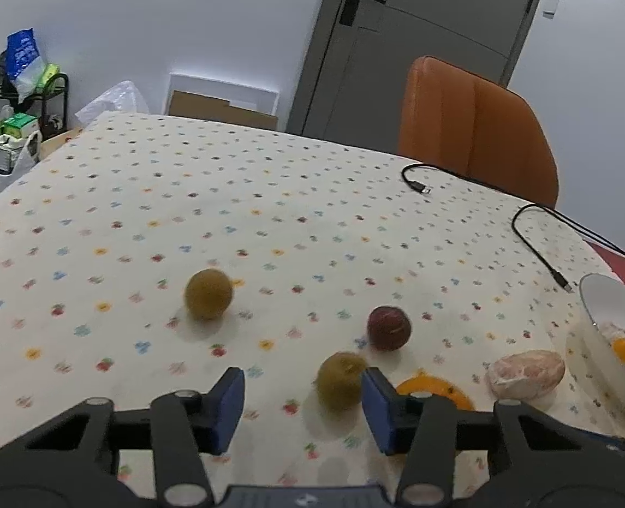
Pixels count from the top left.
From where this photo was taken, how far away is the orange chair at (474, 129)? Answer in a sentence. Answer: The camera is separated from the orange chair at (474, 129) by 72 centimetres.
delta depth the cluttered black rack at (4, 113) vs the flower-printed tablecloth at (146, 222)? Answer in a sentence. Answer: The depth gap between the flower-printed tablecloth at (146, 222) and the farther cluttered black rack at (4, 113) is 101 centimetres.
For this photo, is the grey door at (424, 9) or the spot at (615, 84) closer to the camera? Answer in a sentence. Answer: Comparing the grey door at (424, 9) with the spot at (615, 84), the nearer to the camera is the spot at (615, 84).
